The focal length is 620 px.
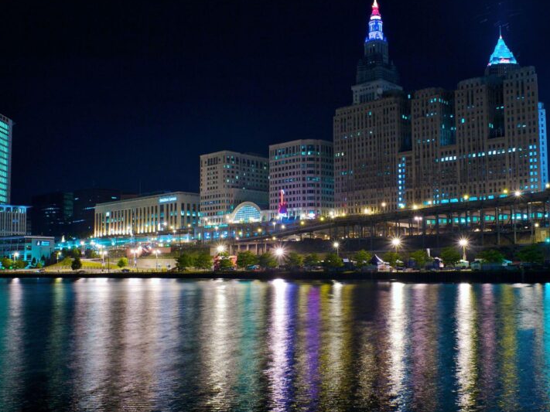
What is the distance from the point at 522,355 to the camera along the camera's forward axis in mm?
33092

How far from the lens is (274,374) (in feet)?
97.2

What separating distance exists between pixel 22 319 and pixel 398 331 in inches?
1395

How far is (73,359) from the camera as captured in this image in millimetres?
35754

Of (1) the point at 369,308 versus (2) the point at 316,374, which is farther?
(1) the point at 369,308

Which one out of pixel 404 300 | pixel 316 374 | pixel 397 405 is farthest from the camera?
pixel 404 300

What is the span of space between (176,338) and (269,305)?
79.9 feet

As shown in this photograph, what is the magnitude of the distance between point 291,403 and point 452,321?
90.2ft

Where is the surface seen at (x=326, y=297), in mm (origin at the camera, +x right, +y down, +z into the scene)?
(6413, 11471, 76687)

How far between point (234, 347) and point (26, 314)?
33.0m

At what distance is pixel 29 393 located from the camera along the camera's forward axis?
27.0 metres

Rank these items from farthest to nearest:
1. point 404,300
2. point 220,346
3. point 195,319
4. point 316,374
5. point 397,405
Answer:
1. point 404,300
2. point 195,319
3. point 220,346
4. point 316,374
5. point 397,405

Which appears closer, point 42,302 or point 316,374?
point 316,374

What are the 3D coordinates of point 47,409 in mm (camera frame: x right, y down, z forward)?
(-8703, 7818, 24026)

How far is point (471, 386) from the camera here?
25940 mm

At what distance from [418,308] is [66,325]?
32087 mm

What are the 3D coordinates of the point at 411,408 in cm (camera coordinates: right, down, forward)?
(508, 758, 2263)

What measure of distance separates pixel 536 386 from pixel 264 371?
12617mm

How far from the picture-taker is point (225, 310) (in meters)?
62.7

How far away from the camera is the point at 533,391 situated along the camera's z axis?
2486cm

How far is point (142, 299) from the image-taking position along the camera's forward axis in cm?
8050

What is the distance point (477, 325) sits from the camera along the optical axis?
45019mm

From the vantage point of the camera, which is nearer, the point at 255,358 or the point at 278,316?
the point at 255,358
